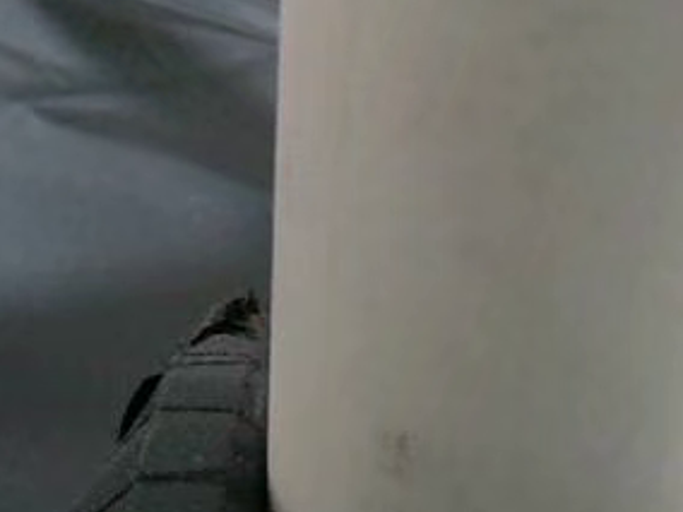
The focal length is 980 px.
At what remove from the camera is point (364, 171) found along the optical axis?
0.05 meters

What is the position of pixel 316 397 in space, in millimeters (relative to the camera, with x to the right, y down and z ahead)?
(-1, 8, 59)

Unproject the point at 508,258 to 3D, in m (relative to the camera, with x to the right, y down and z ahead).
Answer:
(0.009, 0.000, 0.049)

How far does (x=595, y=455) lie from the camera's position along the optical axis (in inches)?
2.13

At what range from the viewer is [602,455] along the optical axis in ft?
0.18

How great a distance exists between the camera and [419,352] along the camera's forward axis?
53 millimetres

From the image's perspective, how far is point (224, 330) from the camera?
0.293 feet

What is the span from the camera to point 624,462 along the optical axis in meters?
0.06

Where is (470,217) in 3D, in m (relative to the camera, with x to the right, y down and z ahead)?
(0.007, -0.002, 0.049)

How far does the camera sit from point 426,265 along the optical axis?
0.05m

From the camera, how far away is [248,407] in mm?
73

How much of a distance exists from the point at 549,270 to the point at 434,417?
0.01 meters

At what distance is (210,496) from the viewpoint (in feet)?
0.22

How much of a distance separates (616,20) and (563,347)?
17 millimetres
